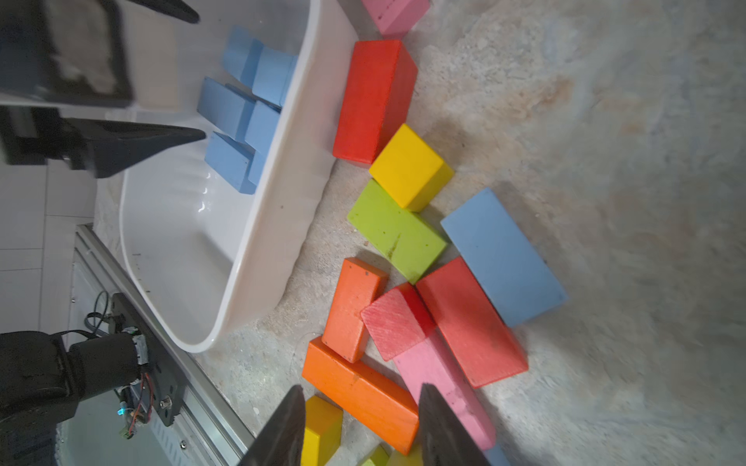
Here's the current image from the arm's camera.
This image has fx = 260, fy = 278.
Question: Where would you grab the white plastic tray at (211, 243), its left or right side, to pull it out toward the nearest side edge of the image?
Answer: left

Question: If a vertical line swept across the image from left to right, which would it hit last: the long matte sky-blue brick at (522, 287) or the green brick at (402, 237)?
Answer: the long matte sky-blue brick

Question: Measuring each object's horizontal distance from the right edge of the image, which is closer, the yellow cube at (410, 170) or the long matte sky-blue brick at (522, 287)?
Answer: the long matte sky-blue brick

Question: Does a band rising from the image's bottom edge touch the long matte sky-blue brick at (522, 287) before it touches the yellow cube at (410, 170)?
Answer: yes

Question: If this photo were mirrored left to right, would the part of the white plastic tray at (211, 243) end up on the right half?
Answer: yes

